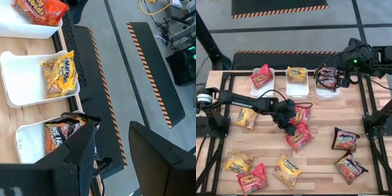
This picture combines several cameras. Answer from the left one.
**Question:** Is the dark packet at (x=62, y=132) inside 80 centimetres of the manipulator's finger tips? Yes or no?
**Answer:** Yes

